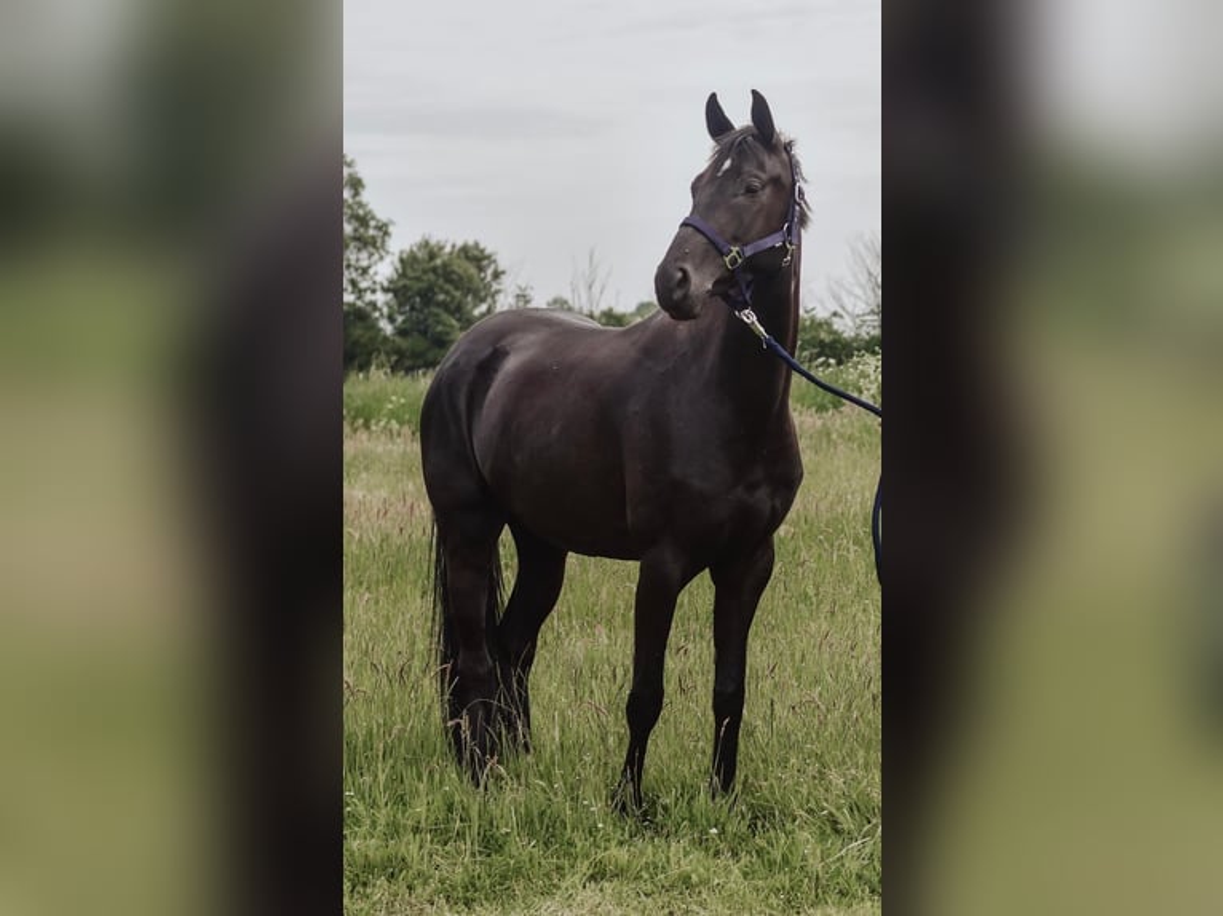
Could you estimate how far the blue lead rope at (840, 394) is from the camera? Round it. 4.3 m
